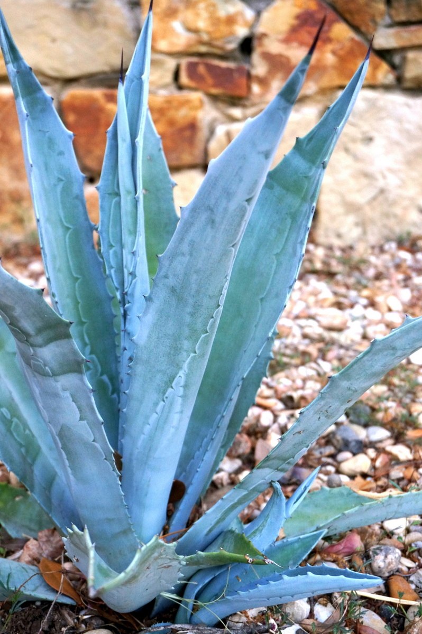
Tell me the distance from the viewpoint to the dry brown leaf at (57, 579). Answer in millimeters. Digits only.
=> 1203
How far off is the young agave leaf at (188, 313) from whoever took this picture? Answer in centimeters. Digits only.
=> 105.2
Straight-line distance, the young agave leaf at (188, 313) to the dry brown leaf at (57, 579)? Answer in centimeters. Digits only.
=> 40.6
